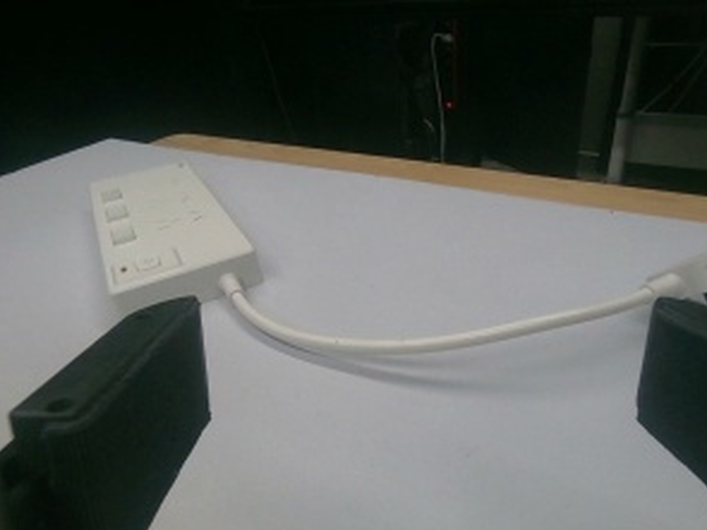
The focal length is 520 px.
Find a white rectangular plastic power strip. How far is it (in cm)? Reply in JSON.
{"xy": [176, 243], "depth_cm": 33.0}
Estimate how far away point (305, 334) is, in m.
0.26
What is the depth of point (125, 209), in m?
0.39
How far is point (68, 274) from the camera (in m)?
0.36
